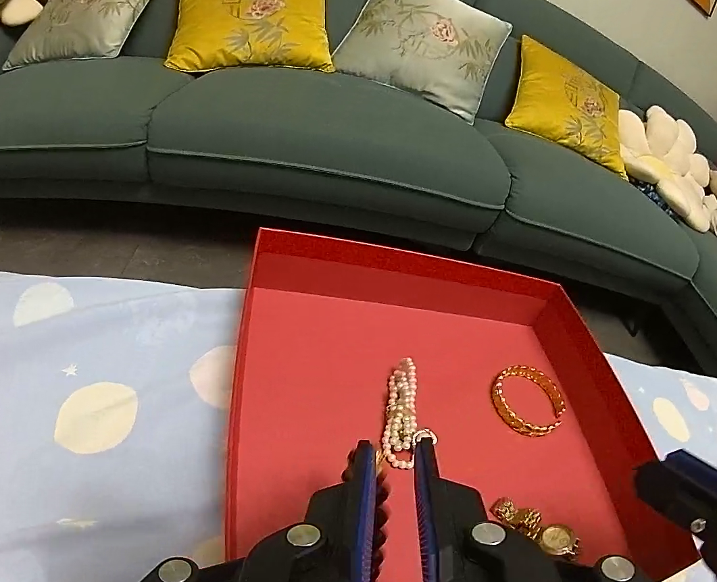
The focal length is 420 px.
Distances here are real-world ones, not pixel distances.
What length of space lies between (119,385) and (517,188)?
793 millimetres

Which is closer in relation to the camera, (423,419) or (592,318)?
(423,419)

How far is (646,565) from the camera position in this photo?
16.7cm

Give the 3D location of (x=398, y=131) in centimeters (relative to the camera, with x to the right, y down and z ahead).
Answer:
(7.1, -31.0, 76.7)

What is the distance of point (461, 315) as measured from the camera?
322 mm

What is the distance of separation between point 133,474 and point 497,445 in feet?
0.67

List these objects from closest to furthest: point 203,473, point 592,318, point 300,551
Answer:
point 300,551
point 203,473
point 592,318

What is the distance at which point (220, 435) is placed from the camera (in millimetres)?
194

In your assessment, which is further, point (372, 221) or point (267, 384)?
point (372, 221)

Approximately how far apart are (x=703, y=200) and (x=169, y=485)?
6.311ft

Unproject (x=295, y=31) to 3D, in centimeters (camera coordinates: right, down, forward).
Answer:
(-16.9, -65.7, 90.0)

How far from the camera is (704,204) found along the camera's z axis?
125.3 cm

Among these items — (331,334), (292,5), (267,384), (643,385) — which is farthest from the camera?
(292,5)

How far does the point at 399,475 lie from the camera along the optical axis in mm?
203

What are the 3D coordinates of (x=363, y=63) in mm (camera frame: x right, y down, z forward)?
(0, -602, 989)

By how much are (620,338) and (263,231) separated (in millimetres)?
1240

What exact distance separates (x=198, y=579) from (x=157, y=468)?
0.13 m

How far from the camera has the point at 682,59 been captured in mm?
1223

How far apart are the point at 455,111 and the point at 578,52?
2.140ft

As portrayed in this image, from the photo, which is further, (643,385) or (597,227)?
(597,227)

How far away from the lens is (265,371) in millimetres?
234

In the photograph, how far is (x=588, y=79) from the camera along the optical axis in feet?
3.54

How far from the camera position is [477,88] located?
1.02m
